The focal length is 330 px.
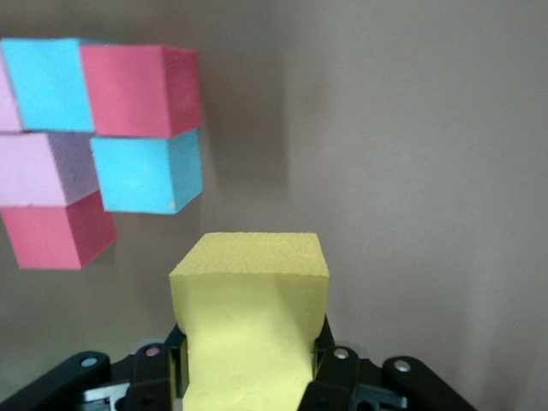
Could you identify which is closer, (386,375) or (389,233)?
(386,375)

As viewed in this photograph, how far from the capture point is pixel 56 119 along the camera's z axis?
0.242 m

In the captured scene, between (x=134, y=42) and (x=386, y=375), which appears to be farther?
(x=134, y=42)

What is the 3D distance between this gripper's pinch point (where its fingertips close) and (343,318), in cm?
19.5

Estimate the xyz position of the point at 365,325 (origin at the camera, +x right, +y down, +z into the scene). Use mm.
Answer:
(90, 118, 335)

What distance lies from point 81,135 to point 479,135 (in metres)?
0.327

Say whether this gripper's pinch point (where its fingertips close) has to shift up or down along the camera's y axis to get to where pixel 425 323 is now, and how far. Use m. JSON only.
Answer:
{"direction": "down", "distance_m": 0.050}

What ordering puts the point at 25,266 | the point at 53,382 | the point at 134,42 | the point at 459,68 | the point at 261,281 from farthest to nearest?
the point at 25,266, the point at 134,42, the point at 459,68, the point at 261,281, the point at 53,382

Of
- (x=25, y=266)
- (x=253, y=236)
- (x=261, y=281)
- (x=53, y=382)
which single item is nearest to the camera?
(x=53, y=382)

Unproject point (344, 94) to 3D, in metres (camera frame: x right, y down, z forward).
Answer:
(0.053, -0.089, 0.257)

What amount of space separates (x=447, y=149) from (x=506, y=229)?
0.290ft

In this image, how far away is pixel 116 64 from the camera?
0.721ft

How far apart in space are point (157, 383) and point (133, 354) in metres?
0.035

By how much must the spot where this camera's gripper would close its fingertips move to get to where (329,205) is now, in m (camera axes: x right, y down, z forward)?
(0.057, -0.065, 0.129)

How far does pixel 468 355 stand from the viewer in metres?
0.329

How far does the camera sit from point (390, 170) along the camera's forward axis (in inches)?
10.78

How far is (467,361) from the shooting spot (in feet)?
1.090

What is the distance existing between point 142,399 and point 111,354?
1.280 ft

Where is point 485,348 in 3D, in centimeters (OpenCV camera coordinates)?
(20.5, 13.7, 32.3)

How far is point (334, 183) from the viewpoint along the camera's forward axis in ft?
0.935

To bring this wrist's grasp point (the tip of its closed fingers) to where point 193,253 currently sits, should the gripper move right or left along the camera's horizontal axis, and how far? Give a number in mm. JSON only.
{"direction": "left", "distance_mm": 27}

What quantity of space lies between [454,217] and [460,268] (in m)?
0.051

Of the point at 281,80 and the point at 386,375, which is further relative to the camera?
the point at 281,80

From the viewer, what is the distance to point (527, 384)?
33.1 centimetres

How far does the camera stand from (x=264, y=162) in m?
0.287

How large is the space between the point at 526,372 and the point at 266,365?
0.332m

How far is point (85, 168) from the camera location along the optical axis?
0.952 feet
